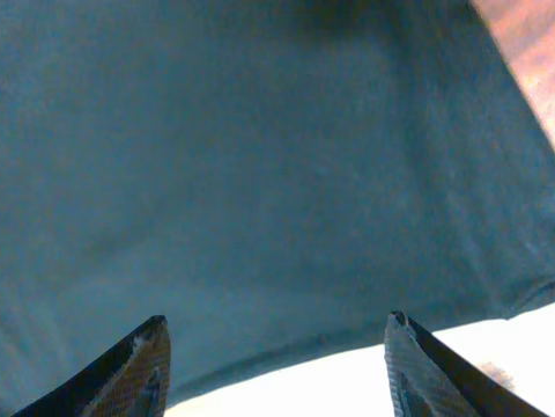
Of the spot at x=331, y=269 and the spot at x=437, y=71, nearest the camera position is the spot at x=437, y=71.
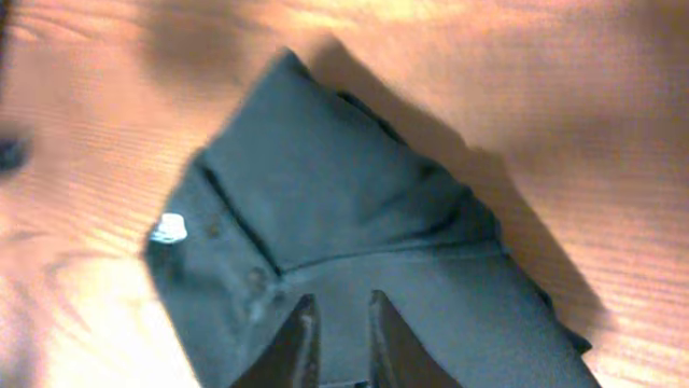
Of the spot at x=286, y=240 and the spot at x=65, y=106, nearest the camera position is the spot at x=286, y=240.
